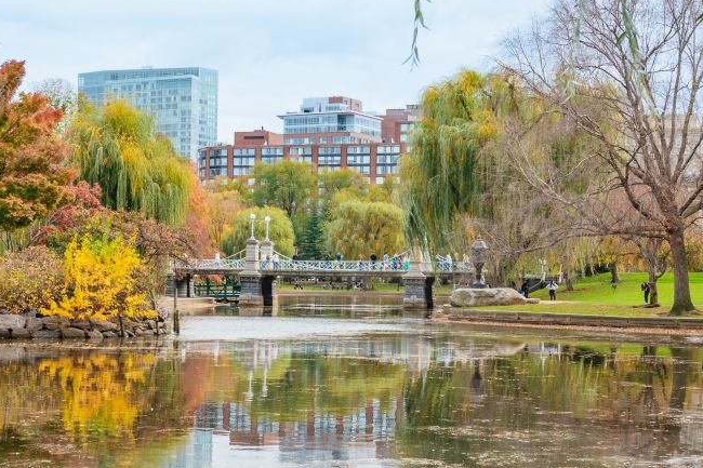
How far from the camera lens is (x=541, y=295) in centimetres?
6670

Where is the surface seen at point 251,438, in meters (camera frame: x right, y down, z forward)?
(-1.27, 2.59, 12.91)

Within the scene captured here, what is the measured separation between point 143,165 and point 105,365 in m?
27.3

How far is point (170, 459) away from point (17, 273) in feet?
68.3

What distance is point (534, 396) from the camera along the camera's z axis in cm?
1758

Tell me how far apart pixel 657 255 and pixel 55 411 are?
143 feet

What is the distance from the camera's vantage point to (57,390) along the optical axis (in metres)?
17.7

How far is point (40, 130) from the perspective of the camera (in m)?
32.9

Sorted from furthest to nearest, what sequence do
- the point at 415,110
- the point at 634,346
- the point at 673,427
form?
the point at 415,110 > the point at 634,346 > the point at 673,427

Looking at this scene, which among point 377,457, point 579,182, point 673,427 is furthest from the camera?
point 579,182

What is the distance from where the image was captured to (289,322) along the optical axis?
4447 cm

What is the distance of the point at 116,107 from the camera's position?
50.1 metres

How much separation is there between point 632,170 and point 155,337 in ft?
59.6

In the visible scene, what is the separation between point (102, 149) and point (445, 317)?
17691 millimetres

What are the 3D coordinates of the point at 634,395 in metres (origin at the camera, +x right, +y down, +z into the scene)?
(4.94, 2.81, 17.80)

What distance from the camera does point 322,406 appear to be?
1606 centimetres

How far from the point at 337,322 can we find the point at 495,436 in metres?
30.9

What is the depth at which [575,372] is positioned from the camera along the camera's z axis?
21985 mm

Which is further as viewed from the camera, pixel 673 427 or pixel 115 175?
pixel 115 175

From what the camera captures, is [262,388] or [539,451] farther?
[262,388]

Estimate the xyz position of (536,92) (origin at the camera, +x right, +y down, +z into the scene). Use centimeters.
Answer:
(679, -518, 3773)

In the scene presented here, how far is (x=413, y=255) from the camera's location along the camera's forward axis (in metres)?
65.4

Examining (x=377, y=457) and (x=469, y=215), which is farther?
(x=469, y=215)
